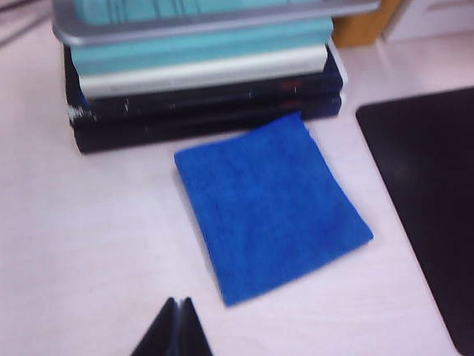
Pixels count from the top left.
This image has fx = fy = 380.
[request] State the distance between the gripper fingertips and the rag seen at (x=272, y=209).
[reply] 29.2 cm
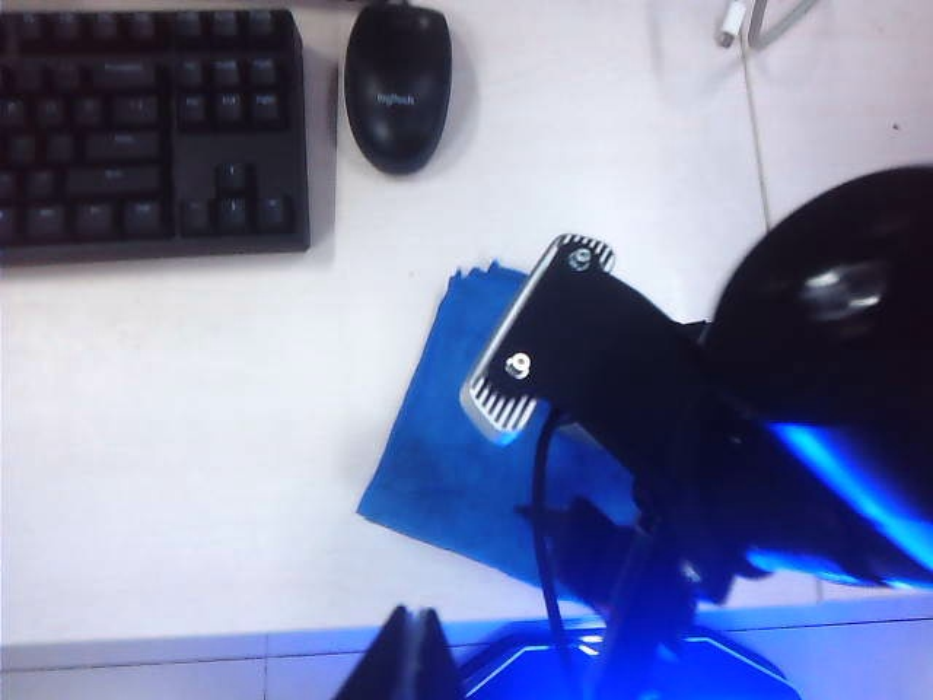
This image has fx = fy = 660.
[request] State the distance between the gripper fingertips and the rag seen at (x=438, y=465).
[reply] 26.5 cm
